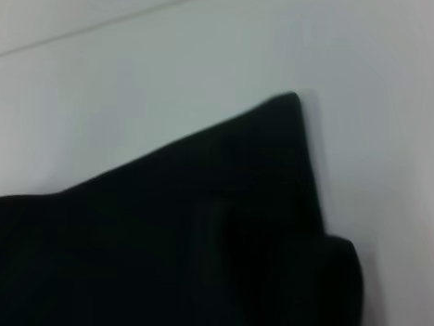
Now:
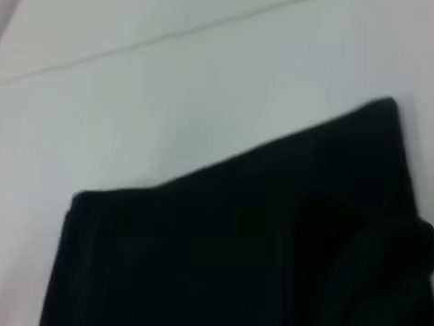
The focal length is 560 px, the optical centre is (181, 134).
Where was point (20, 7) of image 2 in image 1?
out of view
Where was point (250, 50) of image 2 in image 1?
[155, 47]
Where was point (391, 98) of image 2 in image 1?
[294, 94]
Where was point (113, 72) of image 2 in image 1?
[13, 73]
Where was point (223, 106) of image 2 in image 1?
[128, 106]
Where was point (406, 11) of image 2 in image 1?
[308, 4]
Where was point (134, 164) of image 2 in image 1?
[35, 173]
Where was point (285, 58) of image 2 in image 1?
[190, 54]
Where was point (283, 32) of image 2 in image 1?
[187, 28]
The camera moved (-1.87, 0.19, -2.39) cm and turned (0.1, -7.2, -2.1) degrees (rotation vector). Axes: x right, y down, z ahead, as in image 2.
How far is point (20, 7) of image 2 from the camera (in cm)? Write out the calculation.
Match in image 1: out of view, so can't triangulate
Depth ~ 85.1 cm
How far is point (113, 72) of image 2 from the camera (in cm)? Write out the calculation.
Match in image 1: (13, 73)
Lens distortion: small
With the camera's turn undone = (13, 73) rotated by (-0.1, 7.2, 2.1) degrees = (90, 71)
Shift in x = 90 - 113 = -23 px
Pixels from centre = 90 - 181 = -91 px
Depth = (focal length * move right - pixels from centre * move ahead) / shift = (560 * (-1.87) - (-91) * (-2.39)) / (-23) = (-1047.2 - 217.49) / (-23) = -1264.69 / (-23) = 55.0 cm
